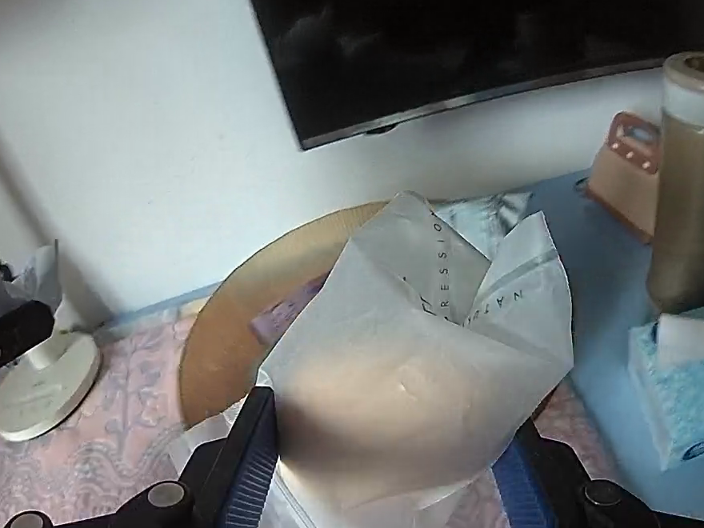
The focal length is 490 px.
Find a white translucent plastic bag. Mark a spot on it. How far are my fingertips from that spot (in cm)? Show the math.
Where the fingertips would meet: at (381, 408), depth ≈ 12.9 cm
White translucent plastic bag: at (405, 378), depth ≈ 10.2 cm
Ahead = object depth − fingertip depth = 10.2 − 12.9 = -2.7 cm
Right of the fingertips ≈ 0.5 cm
Down from the fingertips ≈ -1.4 cm
Total distance = √(ahead² + right² + down²) = √((-2.7)² + 0.5² + (-1.4)²) = 3.1 cm
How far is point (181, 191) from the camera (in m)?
0.467
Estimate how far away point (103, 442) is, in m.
0.375
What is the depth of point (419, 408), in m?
0.101
